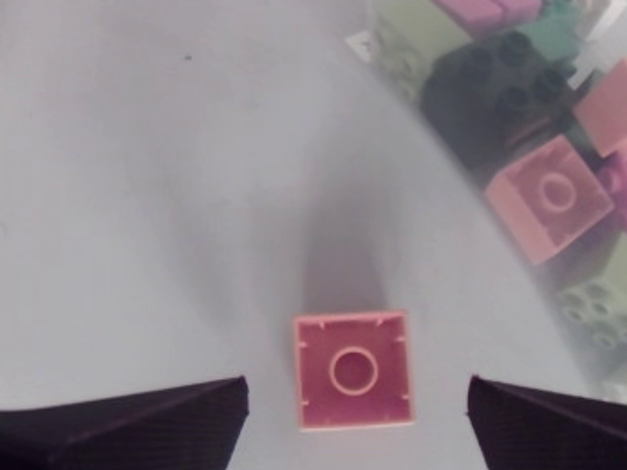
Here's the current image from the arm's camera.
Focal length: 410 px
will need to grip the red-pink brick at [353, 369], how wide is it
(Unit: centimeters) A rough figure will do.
approx. 3 centimeters
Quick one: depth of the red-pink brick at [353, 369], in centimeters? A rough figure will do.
approx. 11 centimeters
